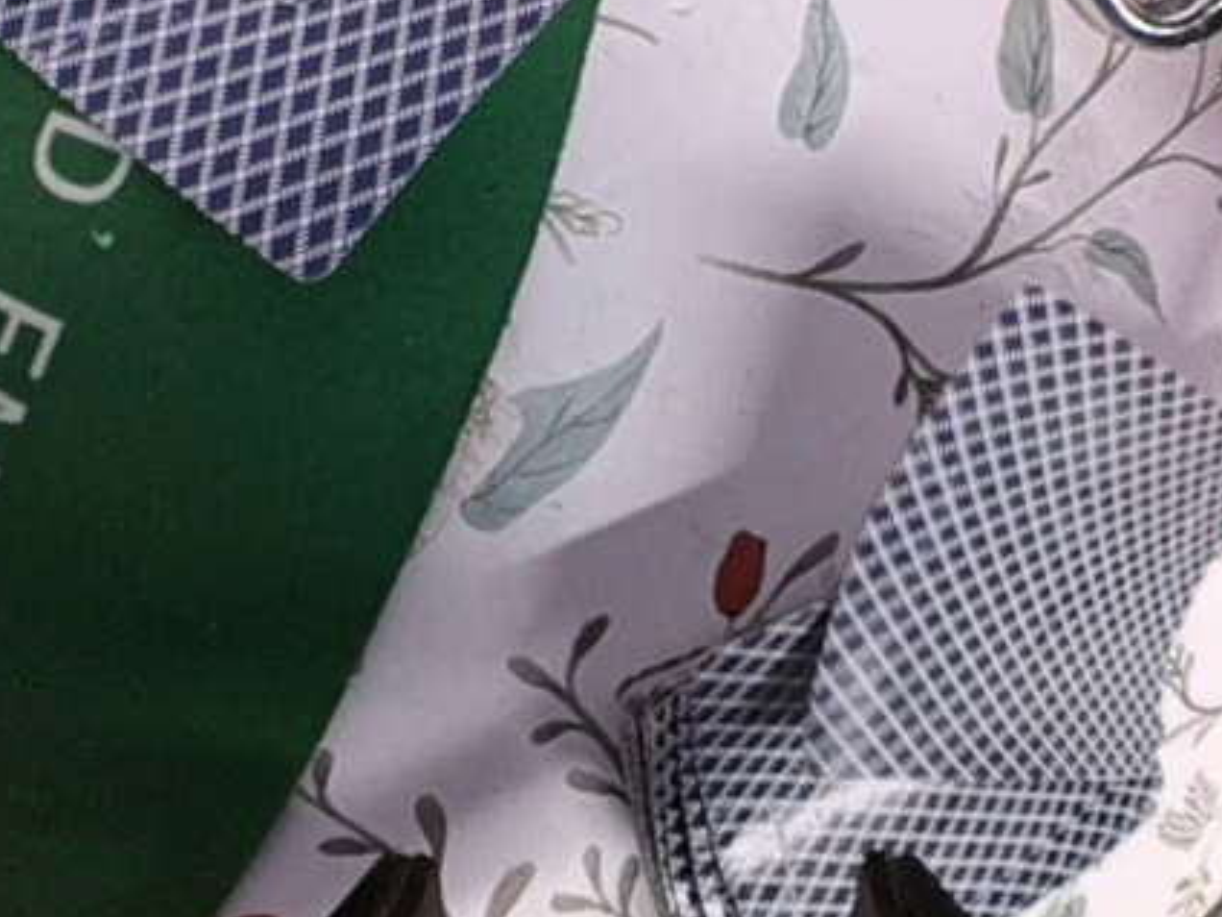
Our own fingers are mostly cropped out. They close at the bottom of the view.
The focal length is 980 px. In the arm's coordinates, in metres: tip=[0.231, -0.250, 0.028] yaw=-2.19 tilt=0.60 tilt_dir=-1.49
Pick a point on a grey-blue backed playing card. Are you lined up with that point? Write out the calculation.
Grey-blue backed playing card: at (292, 119)
Where the gripper would land if lowered vertically: (556, 804)
Offset right in the picture ≈ -0.030 m
Offset up in the picture ≈ 0.079 m
Picture right, in the arm's axes = (cos(yaw), sin(yaw)) = (cos(-2.19), sin(-2.19)) = (-0.580, -0.814)
Picture up, in the arm's axes = (-sin(yaw), cos(yaw)) = (0.814, -0.580)
Move = offset right × picture right + offset up × picture up = -0.030 × (-0.580, -0.814) + 0.079 × (0.814, -0.580) = (0.082, -0.021) m
New position = tip + move = (0.231, -0.250) + (0.082, -0.021) = (0.313, -0.271) m
Distance to move = √(0.082² + (-0.021)²) = 0.085 m
Lined up (within 0.02 m)? 0.085 ≥ 0.02, so no
